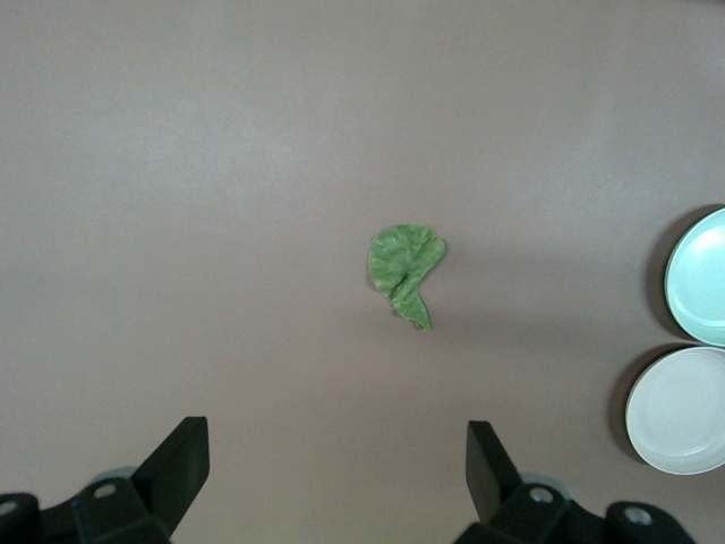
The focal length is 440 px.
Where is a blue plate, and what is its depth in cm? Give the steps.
Pixel: (696, 269)
Endpoints: (694, 226), (694, 337)
Span in pixels = 337 - 226 = 111 px
True span ≈ 15.5 cm
Depth = focal length · true span / span in pixels = 440 · 15.5 / 111 = 61.4 cm
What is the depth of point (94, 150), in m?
0.564
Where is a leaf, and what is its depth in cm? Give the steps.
Pixel: (406, 249)
Endpoints: (396, 311), (412, 225)
Span in pixels = √((412 - 396)² + (311 - 225)²) = 87 px
True span ≈ 11.9 cm
Depth = focal length · true span / span in pixels = 440 · 11.9 / 87 = 60.2 cm
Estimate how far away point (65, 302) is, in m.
0.597
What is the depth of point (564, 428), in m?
0.651
